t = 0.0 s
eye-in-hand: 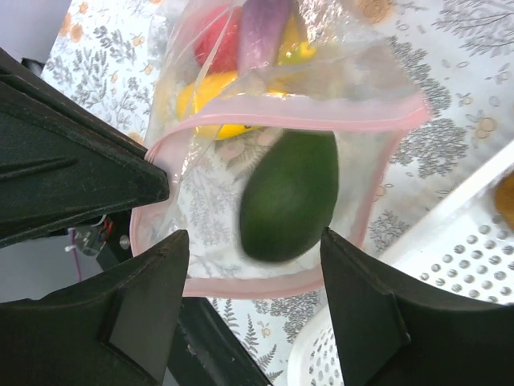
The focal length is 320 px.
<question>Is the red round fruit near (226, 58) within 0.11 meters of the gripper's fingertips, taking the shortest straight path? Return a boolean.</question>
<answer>False</answer>
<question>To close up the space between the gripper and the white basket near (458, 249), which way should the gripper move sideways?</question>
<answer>Right</answer>
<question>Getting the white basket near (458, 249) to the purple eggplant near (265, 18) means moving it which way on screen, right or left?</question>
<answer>Left</answer>
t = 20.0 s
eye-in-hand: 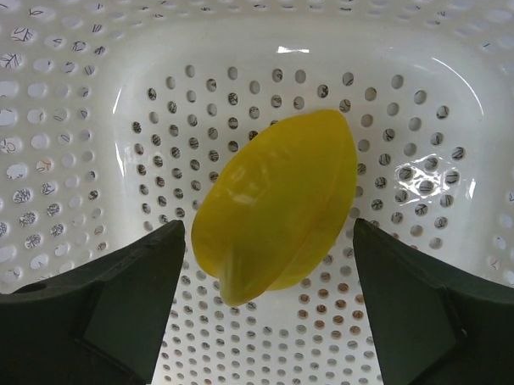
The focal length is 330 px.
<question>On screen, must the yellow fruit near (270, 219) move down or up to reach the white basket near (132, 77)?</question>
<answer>Up</answer>
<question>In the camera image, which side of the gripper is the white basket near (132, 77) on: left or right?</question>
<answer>Left</answer>
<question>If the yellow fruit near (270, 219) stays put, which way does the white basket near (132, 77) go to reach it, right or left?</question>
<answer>Right</answer>
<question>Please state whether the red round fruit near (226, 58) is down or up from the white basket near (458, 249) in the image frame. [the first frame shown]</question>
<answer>Up</answer>
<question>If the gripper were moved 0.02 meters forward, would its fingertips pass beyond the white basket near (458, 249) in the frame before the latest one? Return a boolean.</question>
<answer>False</answer>
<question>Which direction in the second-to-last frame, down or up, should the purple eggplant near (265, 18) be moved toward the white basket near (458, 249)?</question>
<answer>Down</answer>
